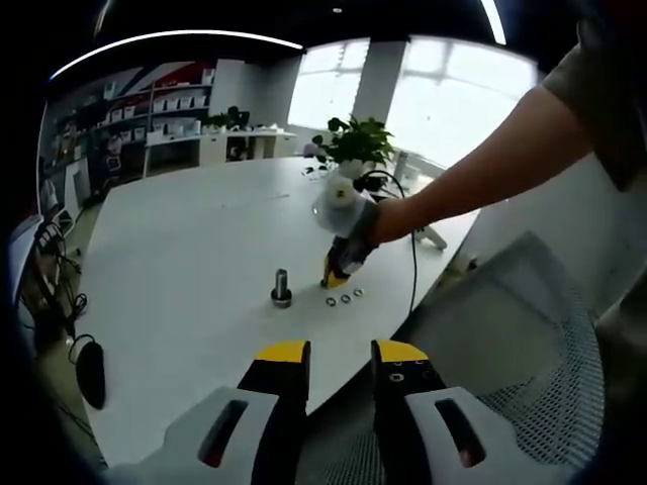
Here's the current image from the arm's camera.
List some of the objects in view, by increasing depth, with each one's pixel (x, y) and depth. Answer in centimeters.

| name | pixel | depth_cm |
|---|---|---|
| metal bolt | [281, 295] | 33.8 |
| white desk | [188, 274] | 34.8 |
| green potted plant | [357, 147] | 98.3 |
| green potted plant | [220, 120] | 262.4 |
| white desk | [268, 143] | 325.5 |

